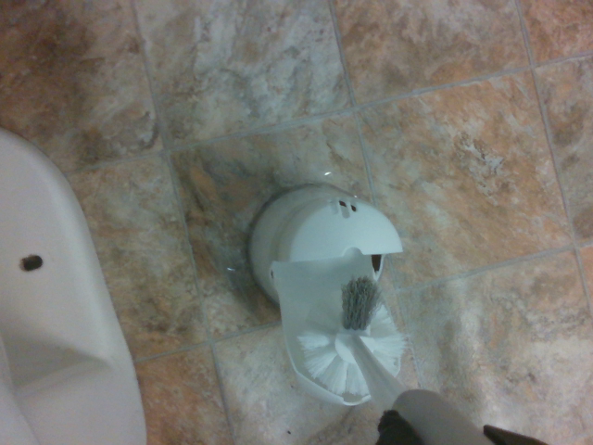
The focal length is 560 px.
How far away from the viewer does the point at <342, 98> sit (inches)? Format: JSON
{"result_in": 23.4}
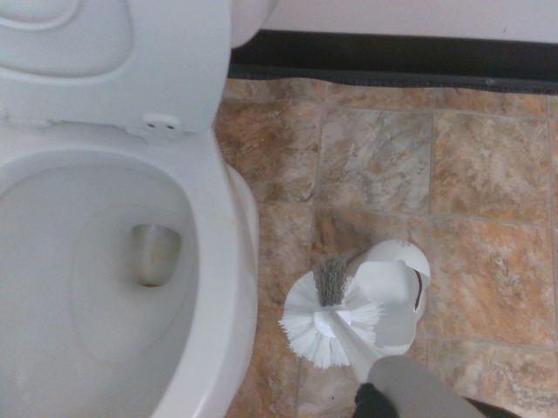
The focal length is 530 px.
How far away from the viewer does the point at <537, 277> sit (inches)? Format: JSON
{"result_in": 34.3}
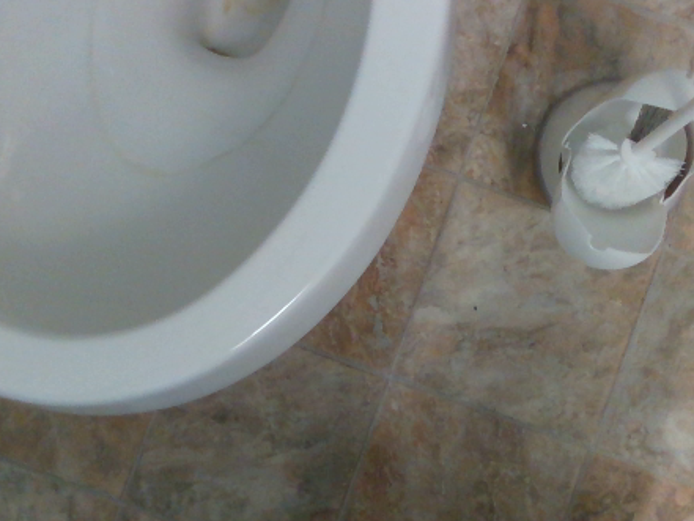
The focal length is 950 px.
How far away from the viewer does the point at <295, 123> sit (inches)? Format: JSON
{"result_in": 26.5}
